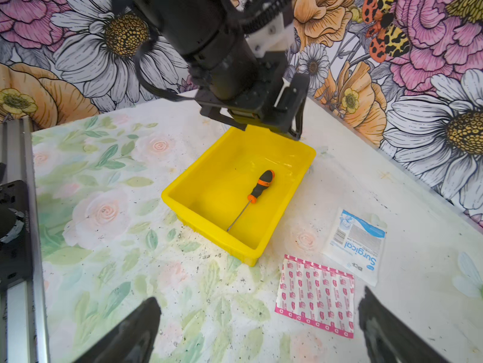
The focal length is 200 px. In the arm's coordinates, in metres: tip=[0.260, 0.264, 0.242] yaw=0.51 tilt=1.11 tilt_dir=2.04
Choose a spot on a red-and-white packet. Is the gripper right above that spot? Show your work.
Red-and-white packet: at (314, 300)
Spot straight below the gripper: (245, 338)
Error right in the image ≈ 0.105 m
Error up in the image ≈ 0.044 m
Image right, in the arm's axes = (cos(yaw), sin(yaw)) = (cos(0.51), sin(0.51)) = (0.873, 0.488)
Image up, in the arm's axes = (-sin(yaw), cos(yaw)) = (-0.488, 0.873)
Move = error right × image right + error up × image up = 0.105 × (0.873, 0.488) + 0.044 × (-0.488, 0.873) = (0.070, 0.090) m
Goal = tip + move = (0.260, 0.264) + (0.070, 0.090) = (0.330, 0.354) m
Length of the move = √(0.070² + 0.090²) = 0.114 m
Lined up (within 0.02 m)? 0.114 ≥ 0.02, so no
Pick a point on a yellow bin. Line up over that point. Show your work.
Yellow bin: at (206, 195)
Spot straight below the gripper: (245, 338)
Error right in the image ≈ -0.087 m
Error up in the image ≈ 0.218 m
Image right, in the arm's axes = (cos(yaw), sin(yaw)) = (cos(0.51), sin(0.51)) = (0.873, 0.488)
Image up, in the arm's axes = (-sin(yaw), cos(yaw)) = (-0.488, 0.873)
Move = error right × image right + error up × image up = -0.087 × (0.873, 0.488) + 0.218 × (-0.488, 0.873) = (-0.182, 0.148) m
Goal = tip + move = (0.260, 0.264) + (-0.182, 0.148) = (0.078, 0.412) m
Length of the move = √((-0.182)² + 0.148²) = 0.235 m
Lined up to begin with (within 0.02 m)? 0.235 ≥ 0.02, so no
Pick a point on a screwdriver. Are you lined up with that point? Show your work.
Screwdriver: at (266, 178)
Spot straight below the gripper: (245, 338)
Error right in the image ≈ 0.032 m
Error up in the image ≈ 0.246 m
Image right, in the arm's axes = (cos(yaw), sin(yaw)) = (cos(0.51), sin(0.51)) = (0.873, 0.488)
Image up, in the arm's axes = (-sin(yaw), cos(yaw)) = (-0.488, 0.873)
Move = error right × image right + error up × image up = 0.032 × (0.873, 0.488) + 0.246 × (-0.488, 0.873) = (-0.092, 0.230) m
Goal = tip + move = (0.260, 0.264) + (-0.092, 0.230) = (0.168, 0.494) m
Length of the move = √((-0.092)² + 0.230²) = 0.248 m
Lined up (within 0.02 m)? 0.248 ≥ 0.02, so no
